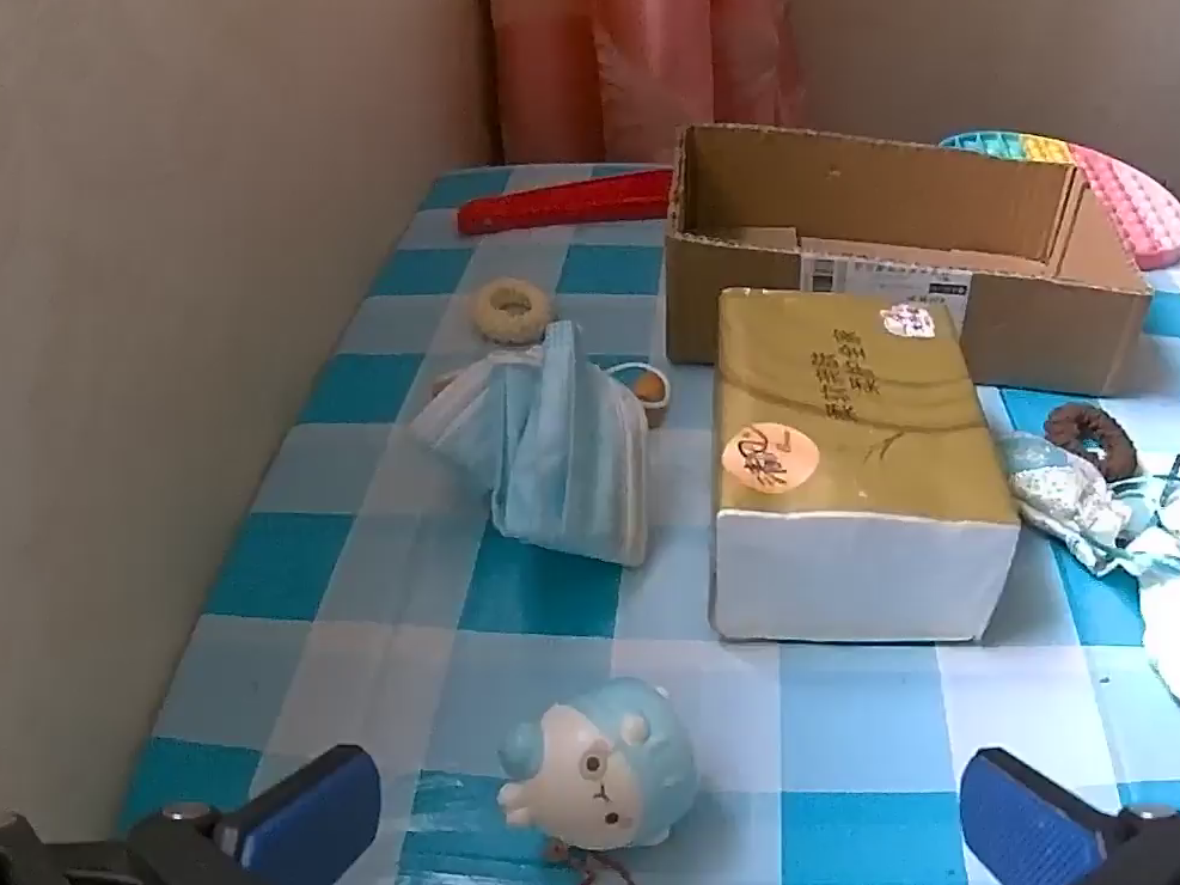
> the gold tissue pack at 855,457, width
approx. 9.3cm
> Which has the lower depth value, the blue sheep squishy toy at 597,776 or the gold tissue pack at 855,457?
the blue sheep squishy toy
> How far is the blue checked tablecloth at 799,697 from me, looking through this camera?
approx. 28.7cm
